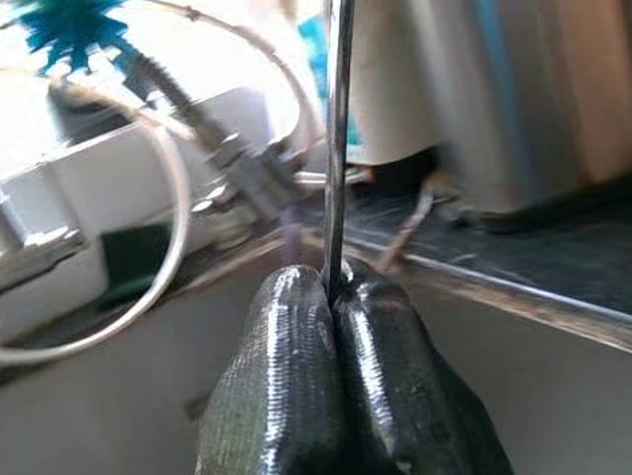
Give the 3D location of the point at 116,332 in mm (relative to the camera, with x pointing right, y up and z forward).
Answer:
(-157, -75, 411)

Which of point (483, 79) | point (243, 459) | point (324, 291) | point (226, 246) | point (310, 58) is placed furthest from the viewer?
point (226, 246)

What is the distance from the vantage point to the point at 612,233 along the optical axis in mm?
263

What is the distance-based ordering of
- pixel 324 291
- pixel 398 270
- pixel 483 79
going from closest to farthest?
pixel 324 291, pixel 483 79, pixel 398 270

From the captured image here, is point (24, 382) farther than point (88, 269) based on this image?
No

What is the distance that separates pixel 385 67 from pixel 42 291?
1.066ft

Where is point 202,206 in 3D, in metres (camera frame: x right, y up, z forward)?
(-0.067, 0.018, 0.312)

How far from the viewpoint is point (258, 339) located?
0.071 meters

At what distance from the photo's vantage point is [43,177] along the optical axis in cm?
42.0

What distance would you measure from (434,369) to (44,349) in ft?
1.324

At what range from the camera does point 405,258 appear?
1.052ft

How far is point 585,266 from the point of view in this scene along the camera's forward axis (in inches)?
9.59

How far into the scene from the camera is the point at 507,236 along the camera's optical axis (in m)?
0.297

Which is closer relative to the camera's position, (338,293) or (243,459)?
(243,459)

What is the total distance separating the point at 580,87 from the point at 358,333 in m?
0.259

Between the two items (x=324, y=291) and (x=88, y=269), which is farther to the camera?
(x=88, y=269)

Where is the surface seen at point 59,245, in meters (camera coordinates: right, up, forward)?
(-0.197, -0.006, 0.397)

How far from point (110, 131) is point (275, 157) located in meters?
0.217

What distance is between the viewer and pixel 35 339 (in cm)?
42.2

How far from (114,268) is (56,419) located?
13.0cm

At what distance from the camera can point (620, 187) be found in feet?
0.964

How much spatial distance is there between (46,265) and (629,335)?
0.375m

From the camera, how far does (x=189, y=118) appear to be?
297mm
